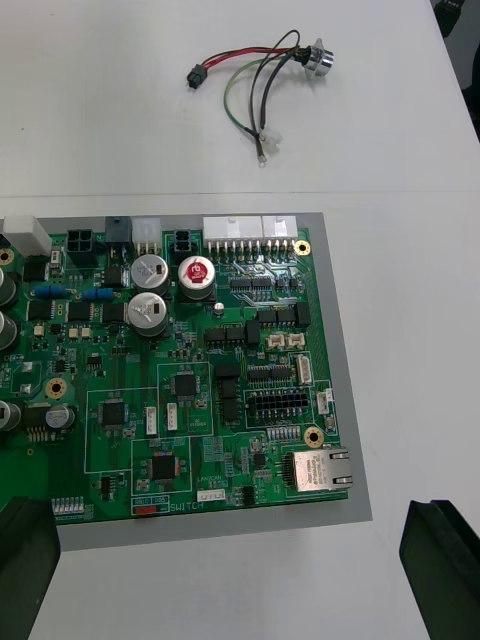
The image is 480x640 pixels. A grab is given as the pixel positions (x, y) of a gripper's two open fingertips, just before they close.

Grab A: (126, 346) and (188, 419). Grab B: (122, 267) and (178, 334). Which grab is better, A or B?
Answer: B

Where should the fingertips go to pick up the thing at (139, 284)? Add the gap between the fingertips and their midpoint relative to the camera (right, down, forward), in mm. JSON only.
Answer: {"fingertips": [[149, 240], [153, 366]], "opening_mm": 66, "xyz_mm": [-41, -10, 195]}

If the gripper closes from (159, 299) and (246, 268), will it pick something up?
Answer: No

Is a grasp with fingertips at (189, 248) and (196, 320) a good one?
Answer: Yes

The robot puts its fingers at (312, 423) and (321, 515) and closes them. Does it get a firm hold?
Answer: Yes

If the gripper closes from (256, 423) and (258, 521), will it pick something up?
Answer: No

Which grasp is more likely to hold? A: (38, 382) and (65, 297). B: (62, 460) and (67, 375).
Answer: B

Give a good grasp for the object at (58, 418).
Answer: [[39, 485], [71, 355]]

